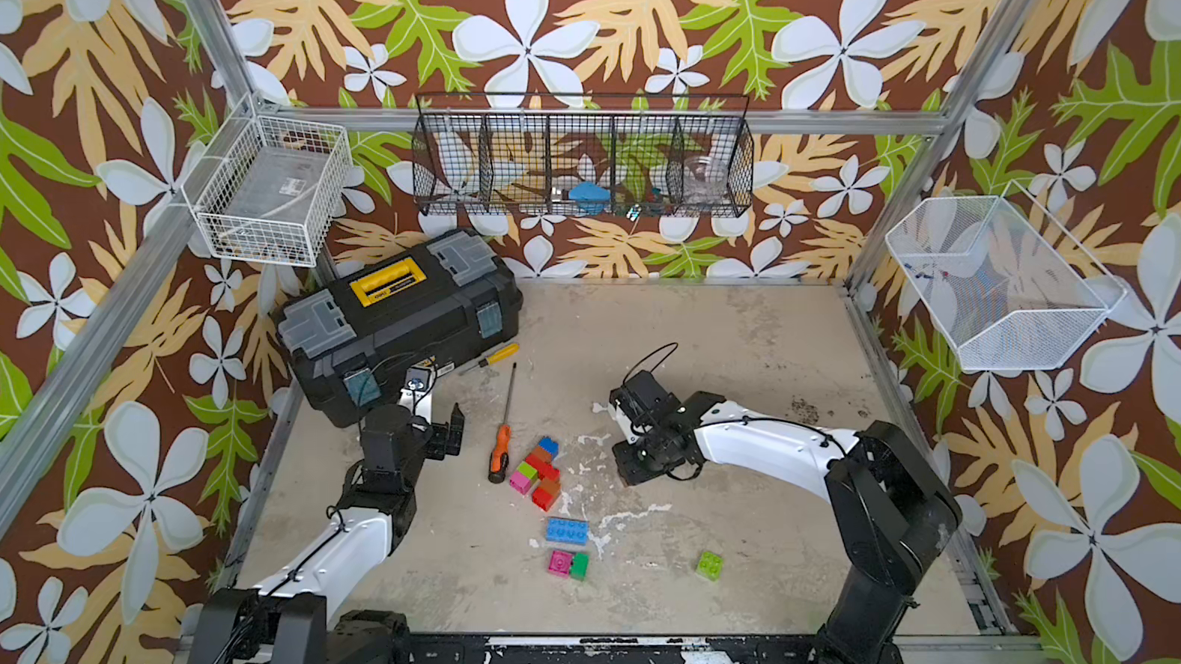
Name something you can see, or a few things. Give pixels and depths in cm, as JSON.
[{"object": "red long lego brick", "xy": [544, 468], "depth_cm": 92.3}, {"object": "lime green lego brick", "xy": [711, 566], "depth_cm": 83.7}, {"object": "small yellow handled screwdriver", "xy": [496, 357], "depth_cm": 108.9}, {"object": "black deli toolbox", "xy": [368, 336], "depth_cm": 90.3}, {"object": "blue object in basket", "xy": [591, 198], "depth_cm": 96.2}, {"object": "dark green lego brick", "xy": [579, 565], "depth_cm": 82.8}]
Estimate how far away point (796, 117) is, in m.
0.97
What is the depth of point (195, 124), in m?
0.81
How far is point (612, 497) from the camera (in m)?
0.92
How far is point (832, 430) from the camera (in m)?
0.54
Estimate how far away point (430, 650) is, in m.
0.77
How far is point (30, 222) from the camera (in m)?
0.56
